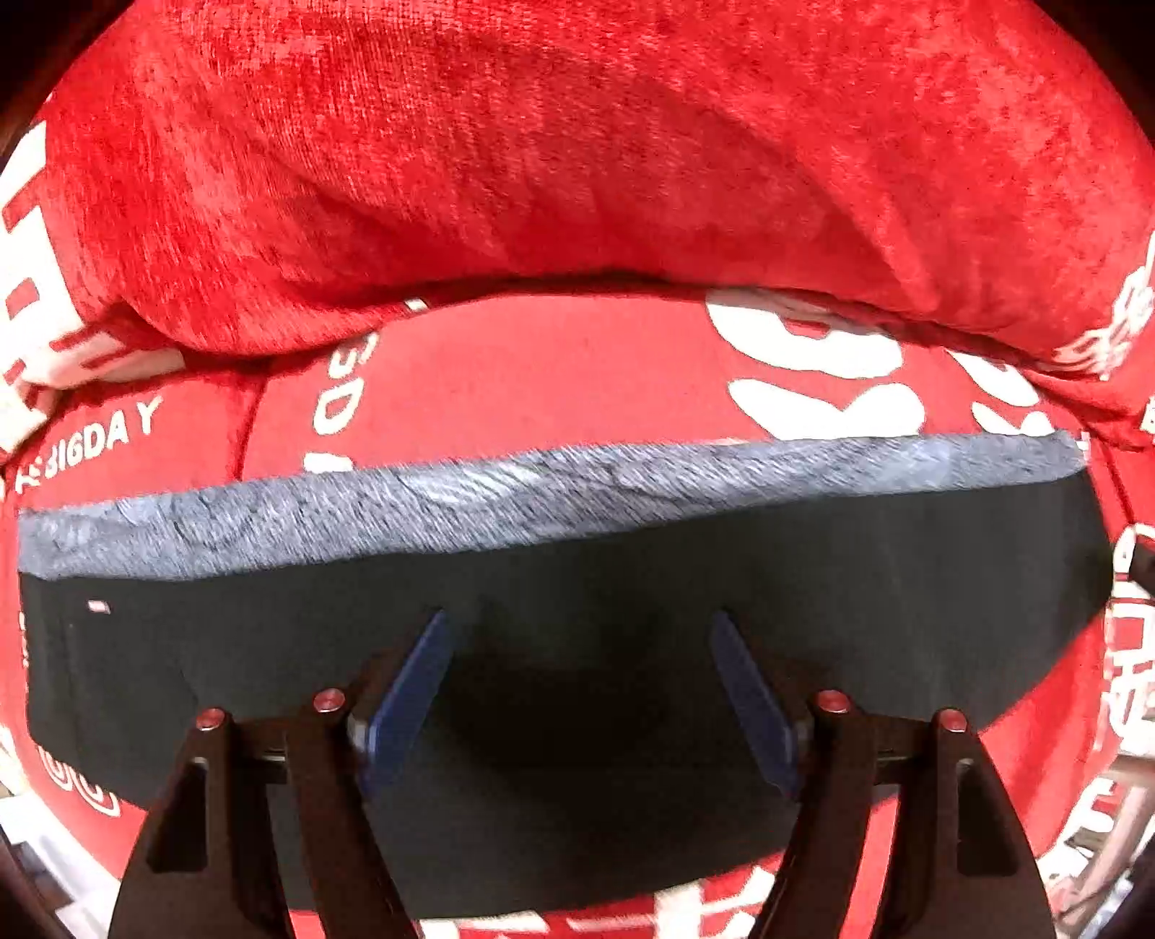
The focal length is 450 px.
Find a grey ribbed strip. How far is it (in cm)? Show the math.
Position in the image: (587, 490)
Opposite edges: (545, 452), (554, 540)
Size in the image = sqrt((554 - 545)**2 + (540 - 452)**2) = 88 px
Physical size ~ 3.0 cm
Depth = focal length * physical size / size in the image = 450 * 3.0 / 88 = 15.3 cm
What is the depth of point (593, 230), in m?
0.139
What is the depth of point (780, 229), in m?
0.134
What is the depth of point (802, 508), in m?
0.158
